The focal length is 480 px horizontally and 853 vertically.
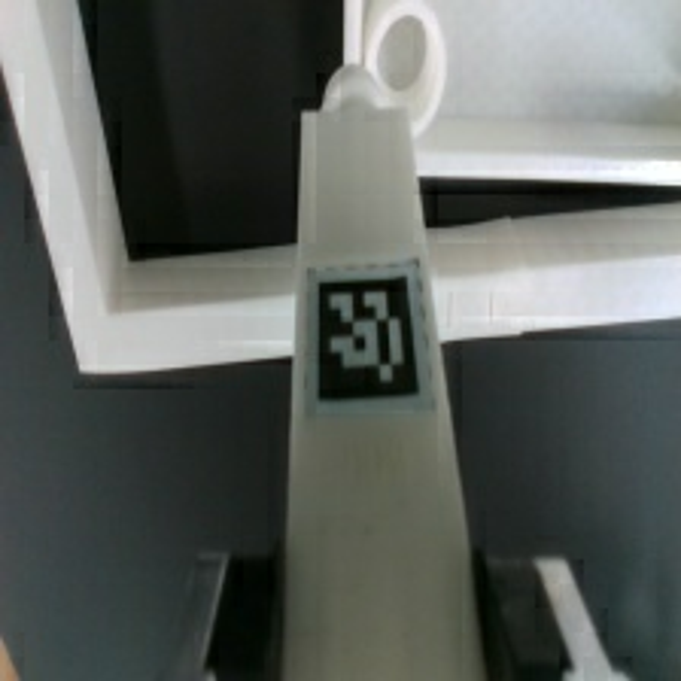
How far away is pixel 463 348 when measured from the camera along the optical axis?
10.92 inches

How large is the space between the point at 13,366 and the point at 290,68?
0.194 metres

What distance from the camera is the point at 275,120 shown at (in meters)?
0.236

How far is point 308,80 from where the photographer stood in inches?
9.03

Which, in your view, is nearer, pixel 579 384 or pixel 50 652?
pixel 579 384

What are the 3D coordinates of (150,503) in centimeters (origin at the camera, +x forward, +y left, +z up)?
(31.5, 12.7, -6.2)

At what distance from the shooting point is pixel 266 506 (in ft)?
1.038

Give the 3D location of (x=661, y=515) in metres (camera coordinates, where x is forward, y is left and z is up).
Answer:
(0.319, -0.209, -0.067)

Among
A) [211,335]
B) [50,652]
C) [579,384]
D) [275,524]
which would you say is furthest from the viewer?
[50,652]

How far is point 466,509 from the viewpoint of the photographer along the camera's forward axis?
0.317m

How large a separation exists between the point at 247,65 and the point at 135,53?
5.2cm

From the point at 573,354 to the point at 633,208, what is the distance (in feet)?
0.185

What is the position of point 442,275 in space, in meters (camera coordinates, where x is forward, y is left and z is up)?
(0.233, -0.047, 0.016)

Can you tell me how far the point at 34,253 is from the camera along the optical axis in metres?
0.258

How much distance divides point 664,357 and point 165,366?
27.9cm

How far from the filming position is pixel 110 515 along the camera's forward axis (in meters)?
0.319

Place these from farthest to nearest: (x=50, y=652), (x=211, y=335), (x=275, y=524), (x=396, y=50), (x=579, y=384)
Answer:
(x=50, y=652) > (x=275, y=524) > (x=579, y=384) > (x=211, y=335) > (x=396, y=50)

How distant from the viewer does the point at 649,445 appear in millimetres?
300

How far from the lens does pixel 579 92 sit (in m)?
0.228

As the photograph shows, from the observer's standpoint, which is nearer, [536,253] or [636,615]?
[536,253]

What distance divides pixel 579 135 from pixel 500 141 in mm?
40

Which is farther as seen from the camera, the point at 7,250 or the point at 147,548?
the point at 147,548

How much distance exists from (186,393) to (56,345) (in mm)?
74
